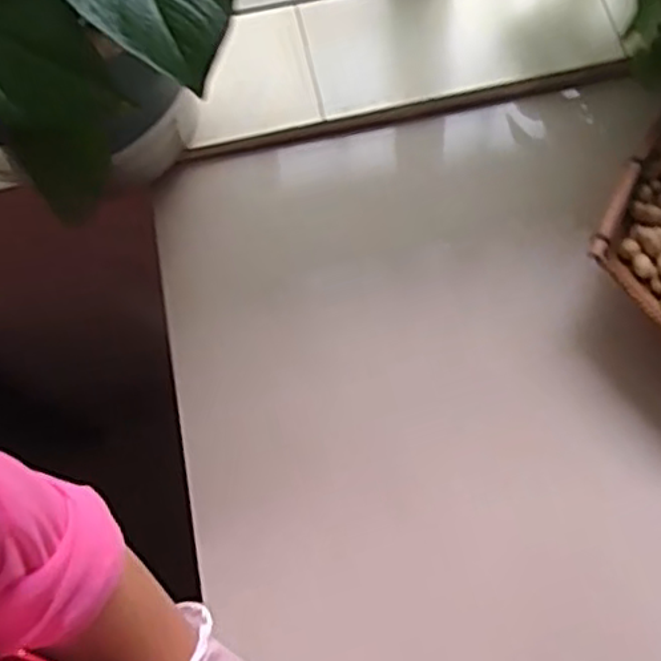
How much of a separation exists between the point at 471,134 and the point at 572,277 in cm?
42.8

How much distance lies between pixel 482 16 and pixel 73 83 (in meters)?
0.503

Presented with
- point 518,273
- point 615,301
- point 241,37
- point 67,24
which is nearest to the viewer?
point 67,24

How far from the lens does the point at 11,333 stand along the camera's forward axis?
836mm

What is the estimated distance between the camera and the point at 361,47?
784 mm

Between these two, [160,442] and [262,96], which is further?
[160,442]

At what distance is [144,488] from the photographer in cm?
90.8

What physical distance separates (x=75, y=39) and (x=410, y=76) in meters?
0.448

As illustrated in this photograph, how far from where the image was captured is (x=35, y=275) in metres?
0.803

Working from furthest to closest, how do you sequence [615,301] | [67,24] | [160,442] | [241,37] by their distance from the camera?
1. [160,442]
2. [241,37]
3. [615,301]
4. [67,24]

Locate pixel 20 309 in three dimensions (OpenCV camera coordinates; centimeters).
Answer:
(-30.5, -2.2, 82.2)

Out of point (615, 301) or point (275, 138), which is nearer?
point (615, 301)

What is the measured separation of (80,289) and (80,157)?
0.392 meters

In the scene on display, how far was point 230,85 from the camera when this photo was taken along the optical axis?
80.3 cm

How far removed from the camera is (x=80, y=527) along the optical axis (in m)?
0.374

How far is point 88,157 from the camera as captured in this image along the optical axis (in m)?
0.450

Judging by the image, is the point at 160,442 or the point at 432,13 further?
the point at 160,442

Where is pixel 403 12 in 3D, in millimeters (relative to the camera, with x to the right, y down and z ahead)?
(78, -327, 776)

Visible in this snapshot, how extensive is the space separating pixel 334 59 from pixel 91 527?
566mm

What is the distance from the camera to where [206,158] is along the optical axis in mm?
737

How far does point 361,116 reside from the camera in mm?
729

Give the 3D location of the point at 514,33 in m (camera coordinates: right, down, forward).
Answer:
(0.202, -0.324, 0.807)

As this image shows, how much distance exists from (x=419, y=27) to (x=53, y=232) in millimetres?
416
